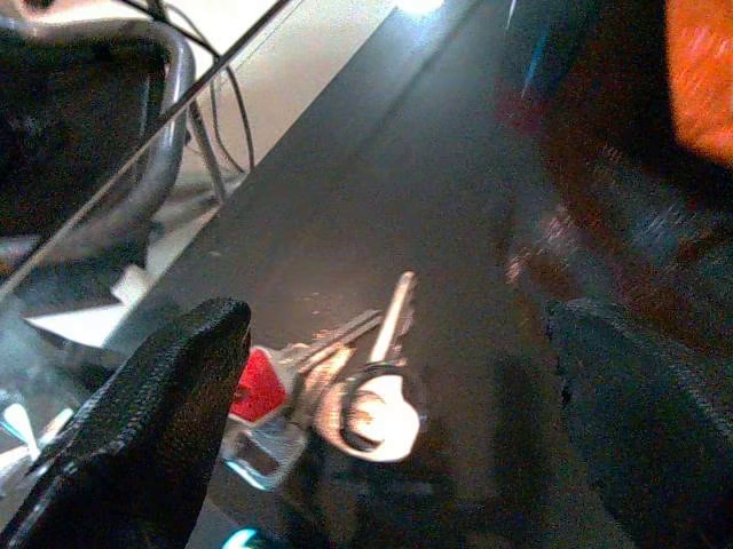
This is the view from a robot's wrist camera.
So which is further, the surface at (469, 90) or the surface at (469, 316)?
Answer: surface at (469, 90)
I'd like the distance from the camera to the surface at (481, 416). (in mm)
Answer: 169
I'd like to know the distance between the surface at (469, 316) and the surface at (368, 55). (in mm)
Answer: 153
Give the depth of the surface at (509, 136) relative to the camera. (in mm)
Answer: 215
